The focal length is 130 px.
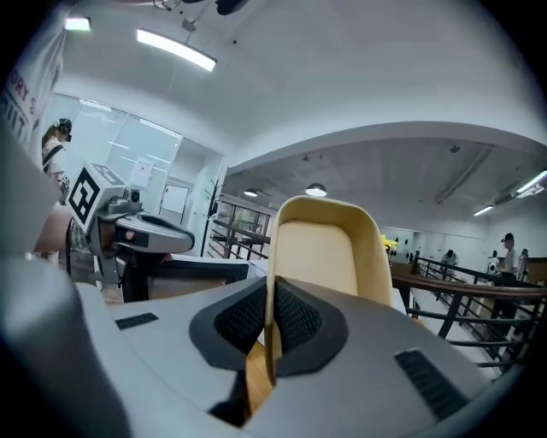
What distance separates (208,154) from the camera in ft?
8.781

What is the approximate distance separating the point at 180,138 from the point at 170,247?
3213 millimetres

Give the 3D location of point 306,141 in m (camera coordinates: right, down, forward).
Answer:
(0.409, -0.967, 1.490)

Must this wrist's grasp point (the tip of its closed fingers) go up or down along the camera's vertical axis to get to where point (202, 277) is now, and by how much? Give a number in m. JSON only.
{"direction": "down", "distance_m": 0.107}

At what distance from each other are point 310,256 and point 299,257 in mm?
14

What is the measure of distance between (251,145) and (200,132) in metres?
1.198

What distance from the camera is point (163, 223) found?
0.158 metres

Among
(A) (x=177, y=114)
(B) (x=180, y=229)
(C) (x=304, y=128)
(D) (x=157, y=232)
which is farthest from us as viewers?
(A) (x=177, y=114)

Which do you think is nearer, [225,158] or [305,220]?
[305,220]

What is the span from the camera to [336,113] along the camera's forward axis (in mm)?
1189

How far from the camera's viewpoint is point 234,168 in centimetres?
291.1

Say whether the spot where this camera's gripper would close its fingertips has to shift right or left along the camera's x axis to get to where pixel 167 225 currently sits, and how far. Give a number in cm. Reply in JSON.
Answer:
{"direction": "left", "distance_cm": 14.8}

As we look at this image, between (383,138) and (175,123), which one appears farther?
(175,123)

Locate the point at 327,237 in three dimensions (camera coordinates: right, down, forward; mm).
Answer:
(66, 25, 152)

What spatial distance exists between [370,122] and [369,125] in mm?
31

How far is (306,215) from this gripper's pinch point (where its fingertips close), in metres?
0.085

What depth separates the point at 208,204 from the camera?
2638mm

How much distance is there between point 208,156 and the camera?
275.3cm

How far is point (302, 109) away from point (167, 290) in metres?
2.304

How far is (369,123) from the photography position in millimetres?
918

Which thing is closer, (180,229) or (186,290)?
(180,229)

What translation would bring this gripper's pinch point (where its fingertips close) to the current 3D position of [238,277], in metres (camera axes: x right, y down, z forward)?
(-0.098, 0.126, 0.249)

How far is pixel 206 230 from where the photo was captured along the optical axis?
8.397 feet

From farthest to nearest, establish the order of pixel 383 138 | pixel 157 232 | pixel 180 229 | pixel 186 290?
pixel 383 138 > pixel 186 290 > pixel 180 229 > pixel 157 232

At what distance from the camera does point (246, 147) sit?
2529 millimetres

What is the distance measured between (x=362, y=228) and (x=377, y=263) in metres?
0.047

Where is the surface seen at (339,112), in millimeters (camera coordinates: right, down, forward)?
(755, -1210, 1158)
